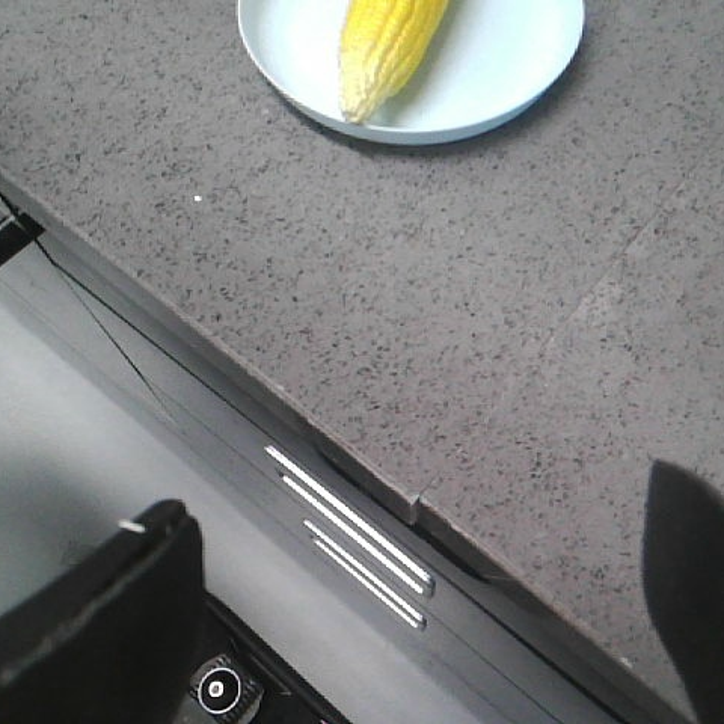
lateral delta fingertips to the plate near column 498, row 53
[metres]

0.040 metres right.

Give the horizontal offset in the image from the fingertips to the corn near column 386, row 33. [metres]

0.018 metres left.

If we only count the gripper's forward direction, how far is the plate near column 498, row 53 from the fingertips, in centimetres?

About 33.6 centimetres.

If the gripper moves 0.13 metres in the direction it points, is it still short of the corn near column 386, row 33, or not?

Yes.

